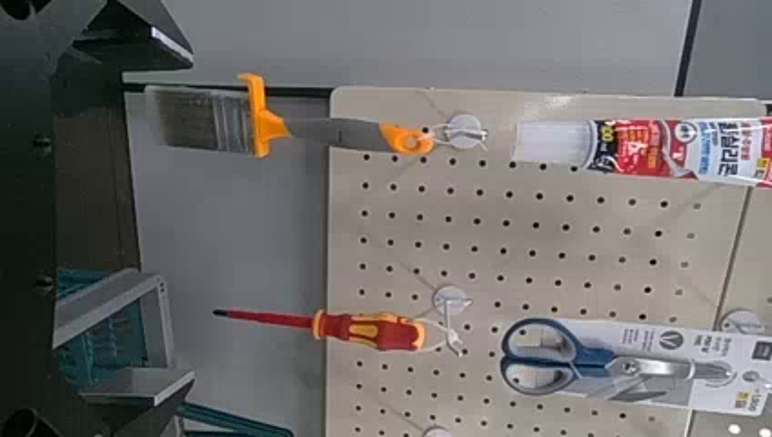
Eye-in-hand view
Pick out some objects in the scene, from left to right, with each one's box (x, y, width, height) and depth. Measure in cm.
- teal plastic basket: [56, 269, 91, 119]; 35.2 cm
- red yellow screwdriver: [213, 310, 213, 41]; 34.0 cm
- beige pegboard: [326, 87, 437, 350]; 39.7 cm
- white hook: [426, 115, 64, 34]; 38.0 cm
- white hook: [433, 286, 39, 71]; 41.5 cm
- blue handled scissors: [501, 319, 229, 76]; 32.1 cm
- silicone sealant tube: [512, 117, 260, 71]; 26.9 cm
- white hook: [719, 310, 49, 25]; 38.6 cm

